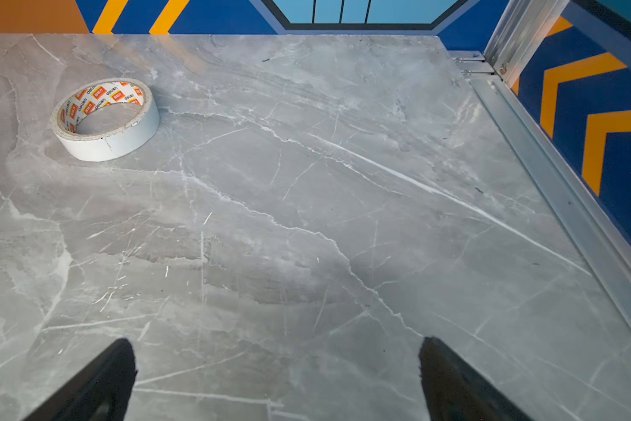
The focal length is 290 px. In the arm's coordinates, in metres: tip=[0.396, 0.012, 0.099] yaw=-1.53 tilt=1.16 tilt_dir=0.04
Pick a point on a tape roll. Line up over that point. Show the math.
Tape roll: at (103, 145)
Going straight down, the gripper lands at: (274, 390)
Error right in the image ≈ -0.153 m
Error up in the image ≈ 0.174 m
Image right, in the arm's axes = (cos(yaw), sin(yaw)) = (cos(-1.53), sin(-1.53)) = (0.041, -0.999)
Image up, in the arm's axes = (-sin(yaw), cos(yaw)) = (0.999, 0.041)
Move = error right × image right + error up × image up = -0.153 × (0.041, -0.999) + 0.174 × (0.999, 0.041) = (0.168, 0.160) m
Goal = tip + move = (0.396, 0.012) + (0.168, 0.160) = (0.564, 0.172) m
Length of the move = √(0.168² + 0.160²) = 0.232 m
Already lined up (within 0.02 m)? 0.232 ≥ 0.02, so no
